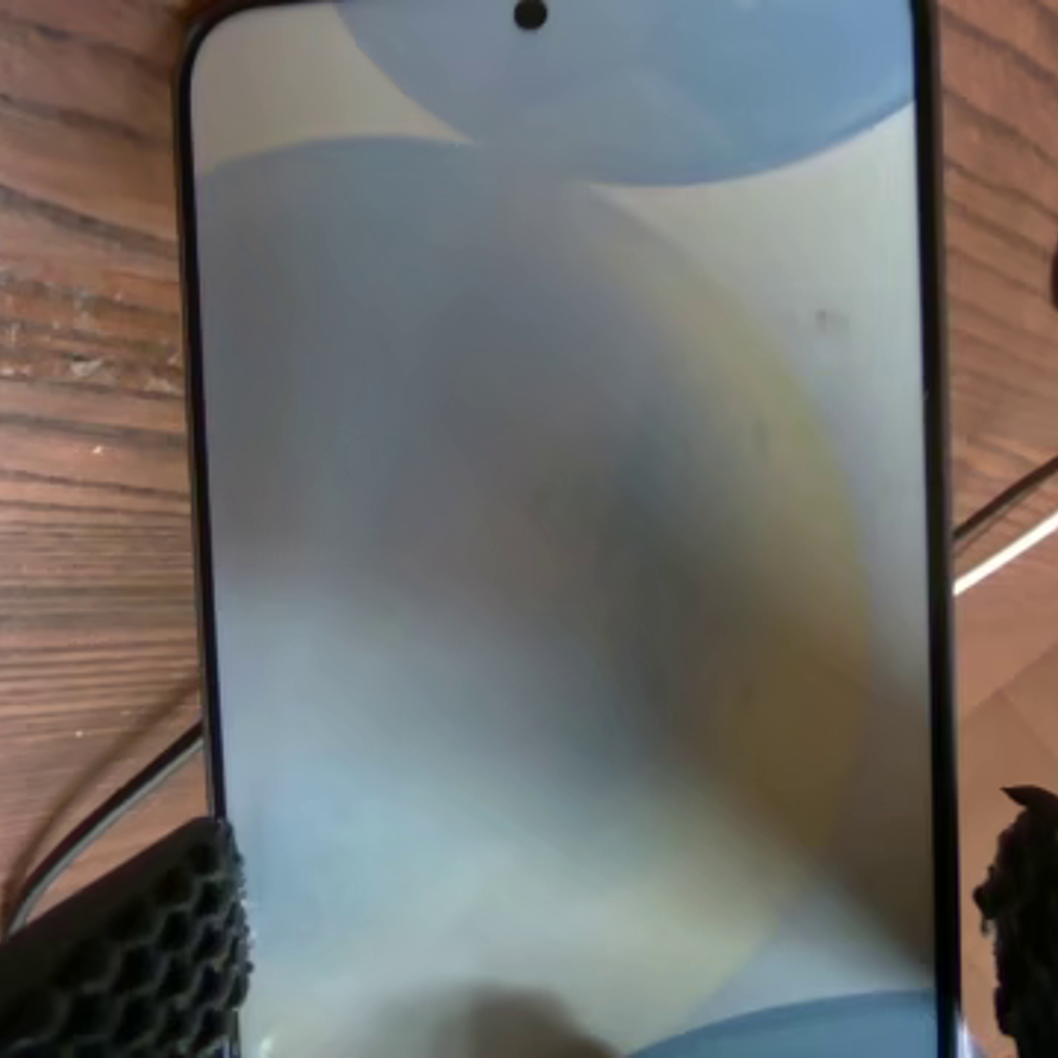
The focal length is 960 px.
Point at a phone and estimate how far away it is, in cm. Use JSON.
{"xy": [562, 210], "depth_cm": 8.1}
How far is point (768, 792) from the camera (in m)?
0.088
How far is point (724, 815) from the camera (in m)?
0.088
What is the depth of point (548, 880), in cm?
9.0
